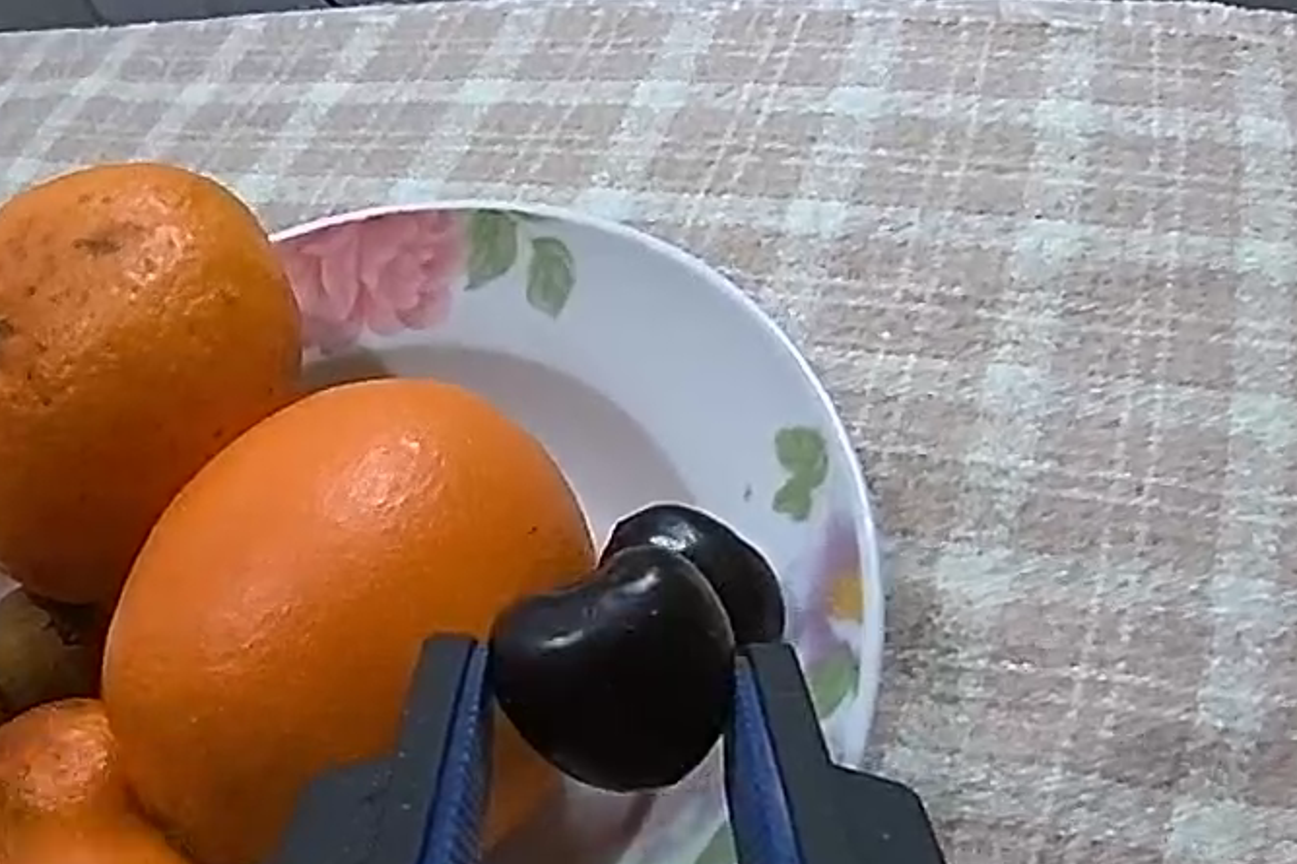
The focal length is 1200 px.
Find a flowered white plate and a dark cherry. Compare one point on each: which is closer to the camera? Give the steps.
Flowered white plate: pixel (682, 311), depth ≈ 20.2 cm
Dark cherry: pixel (612, 664), depth ≈ 11.3 cm
Compare the depths: 11.3 < 20.2
Closer: dark cherry
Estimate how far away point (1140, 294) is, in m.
0.22
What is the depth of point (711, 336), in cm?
19.7
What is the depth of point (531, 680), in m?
0.11
